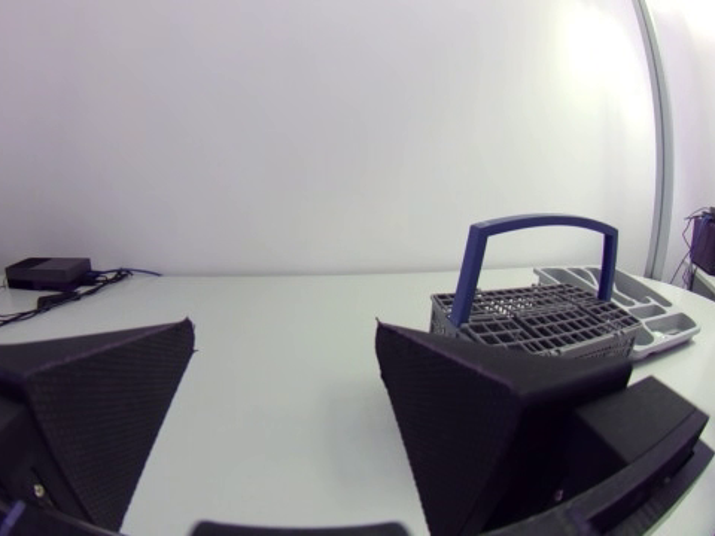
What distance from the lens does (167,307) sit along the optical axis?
56.0cm

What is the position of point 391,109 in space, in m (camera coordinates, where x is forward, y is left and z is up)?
(0.727, -0.089, 0.366)

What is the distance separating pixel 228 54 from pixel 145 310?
59.1 cm

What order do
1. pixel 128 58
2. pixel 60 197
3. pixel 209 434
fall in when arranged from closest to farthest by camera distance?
pixel 209 434 < pixel 128 58 < pixel 60 197

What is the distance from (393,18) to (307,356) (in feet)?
2.528

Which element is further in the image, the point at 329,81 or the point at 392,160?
the point at 392,160

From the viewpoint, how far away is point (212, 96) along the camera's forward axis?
0.639 meters

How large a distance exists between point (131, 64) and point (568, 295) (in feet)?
3.174

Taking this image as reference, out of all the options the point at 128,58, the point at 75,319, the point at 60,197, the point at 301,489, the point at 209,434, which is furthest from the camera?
the point at 60,197

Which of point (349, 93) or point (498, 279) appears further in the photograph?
point (498, 279)

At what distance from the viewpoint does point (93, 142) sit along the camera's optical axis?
0.601 m

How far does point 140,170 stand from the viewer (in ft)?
2.147

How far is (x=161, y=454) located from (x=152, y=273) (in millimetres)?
615

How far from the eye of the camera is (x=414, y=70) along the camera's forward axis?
70.8 cm

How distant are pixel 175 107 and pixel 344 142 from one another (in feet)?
1.338

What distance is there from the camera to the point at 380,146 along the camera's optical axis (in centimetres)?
75.0

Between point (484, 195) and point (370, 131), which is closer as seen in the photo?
point (370, 131)

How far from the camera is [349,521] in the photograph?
0.209 meters

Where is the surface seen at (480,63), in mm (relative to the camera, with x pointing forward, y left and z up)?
(729, -347, 520)

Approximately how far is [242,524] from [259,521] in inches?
0.55

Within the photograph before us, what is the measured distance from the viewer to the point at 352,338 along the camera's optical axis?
50.8 centimetres

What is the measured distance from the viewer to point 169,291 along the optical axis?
25.29 inches

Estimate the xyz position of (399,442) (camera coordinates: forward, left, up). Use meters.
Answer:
(0.300, -0.047, -0.171)
